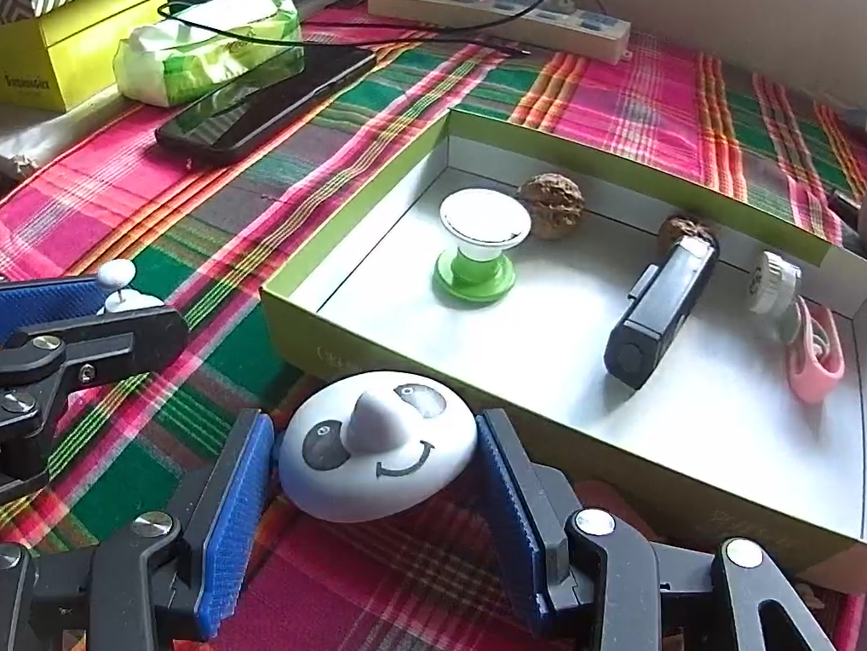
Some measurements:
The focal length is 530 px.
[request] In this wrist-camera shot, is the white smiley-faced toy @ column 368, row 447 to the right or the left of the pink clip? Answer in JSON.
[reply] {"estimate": "left"}
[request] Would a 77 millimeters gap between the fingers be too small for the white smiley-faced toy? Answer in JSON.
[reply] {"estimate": false}
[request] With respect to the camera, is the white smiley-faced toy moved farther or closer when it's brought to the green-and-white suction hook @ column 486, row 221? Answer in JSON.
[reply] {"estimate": "farther"}
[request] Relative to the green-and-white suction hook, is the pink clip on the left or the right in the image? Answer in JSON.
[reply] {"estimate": "right"}
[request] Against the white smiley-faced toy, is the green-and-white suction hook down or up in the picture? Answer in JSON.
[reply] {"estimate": "up"}
